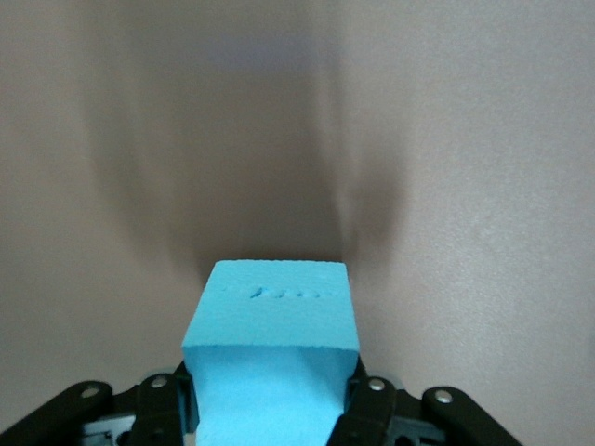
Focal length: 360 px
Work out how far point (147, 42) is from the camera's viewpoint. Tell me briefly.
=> Around 15.3 centimeters.
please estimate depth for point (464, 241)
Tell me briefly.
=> It's 15.5 centimeters away.
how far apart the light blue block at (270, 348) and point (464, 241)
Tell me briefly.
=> 9.5 centimeters or so.
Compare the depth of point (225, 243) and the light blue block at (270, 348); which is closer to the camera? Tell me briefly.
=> The light blue block at (270, 348), by the look of it.
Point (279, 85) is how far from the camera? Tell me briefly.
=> Roughly 14.9 centimeters.
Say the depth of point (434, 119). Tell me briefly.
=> Its depth is about 14.1 centimeters.
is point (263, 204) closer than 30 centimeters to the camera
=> yes
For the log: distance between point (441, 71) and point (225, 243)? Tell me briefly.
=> roughly 12.0 centimeters
